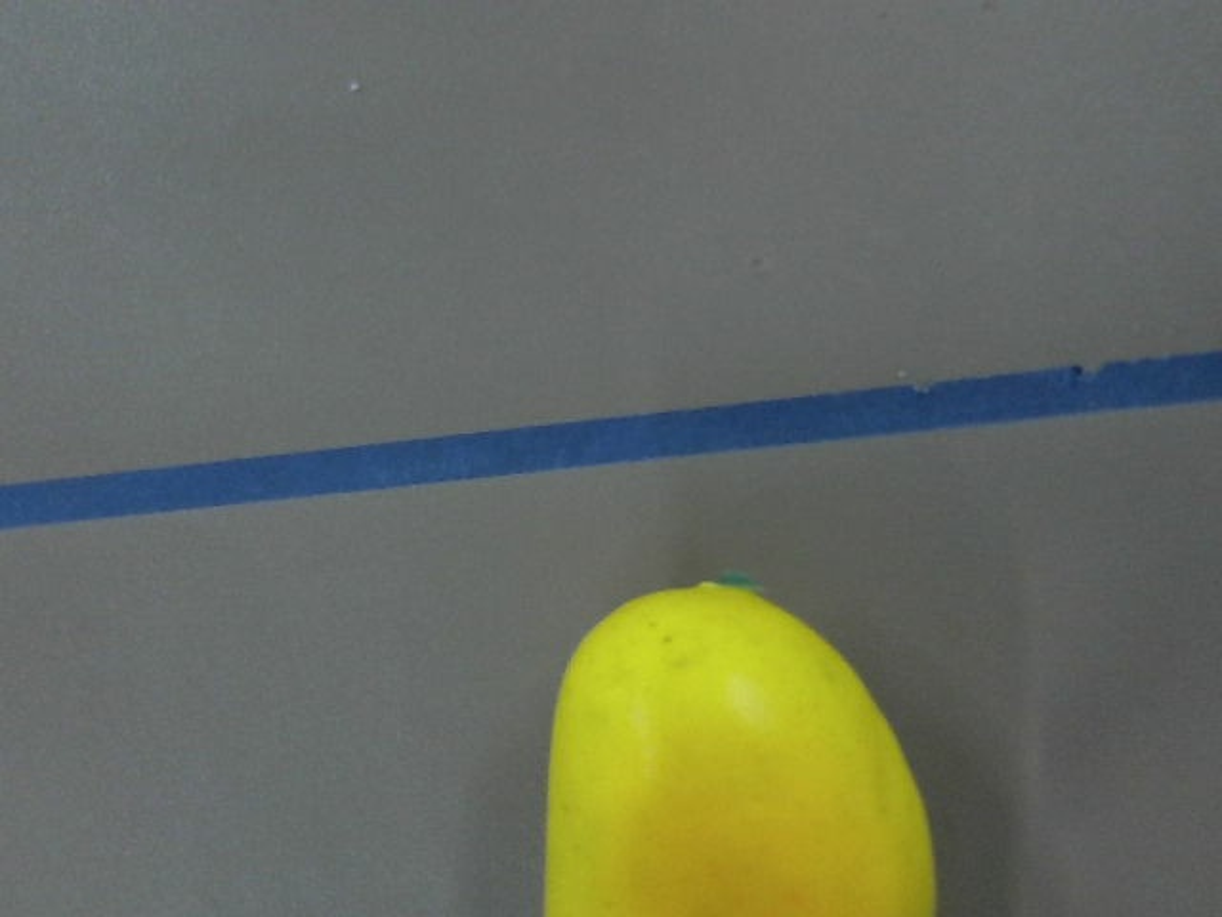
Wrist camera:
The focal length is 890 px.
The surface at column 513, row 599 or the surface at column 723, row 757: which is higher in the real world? The surface at column 723, row 757 is higher.
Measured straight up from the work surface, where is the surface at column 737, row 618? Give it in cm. It's 3.8 centimeters up.
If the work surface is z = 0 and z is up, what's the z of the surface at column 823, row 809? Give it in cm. Its height is 4.7 centimeters.
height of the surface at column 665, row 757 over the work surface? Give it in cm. Its height is 4.7 centimeters.
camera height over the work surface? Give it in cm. It's 18.6 centimeters up.
